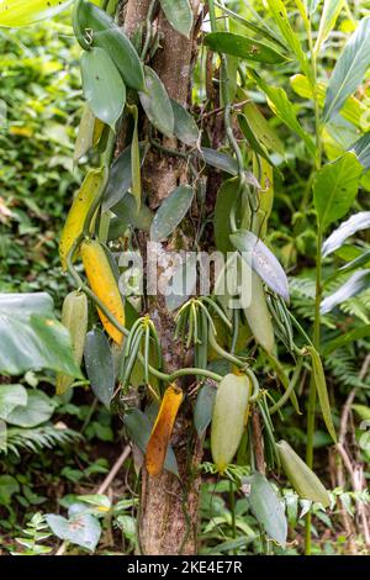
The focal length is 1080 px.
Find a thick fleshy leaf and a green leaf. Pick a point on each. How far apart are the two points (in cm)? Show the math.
Thick fleshy leaf: at (322, 391), depth ≈ 159.1 cm
Green leaf: at (136, 161), depth ≈ 151.3 cm
Difference across the image ≈ 42.6 cm
Depth difference = 159.1 - 151.3 = 7.8 cm
Straight-line distance = sqrt(difference across the image^2 + depth difference^2) = sqrt(42.6^2 + 7.8^2) = 43.3 cm
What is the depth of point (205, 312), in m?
1.51
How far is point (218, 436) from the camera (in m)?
1.43
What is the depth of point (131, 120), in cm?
158.5
